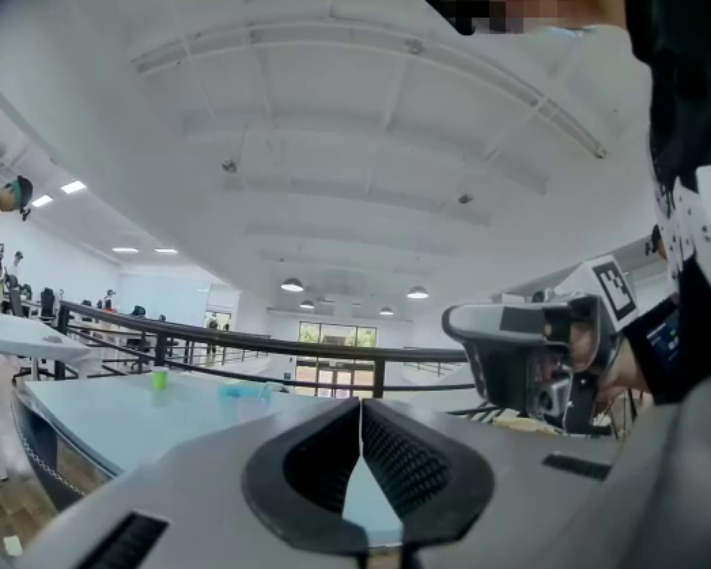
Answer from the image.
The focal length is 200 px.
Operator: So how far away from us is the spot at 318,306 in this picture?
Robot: ~762.6 cm
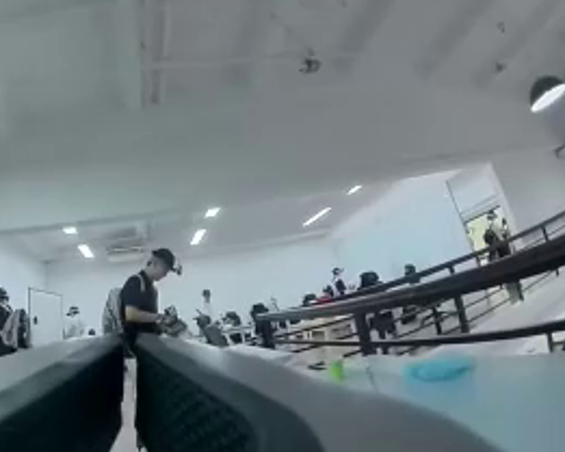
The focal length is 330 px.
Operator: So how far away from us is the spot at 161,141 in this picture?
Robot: ~357.9 cm
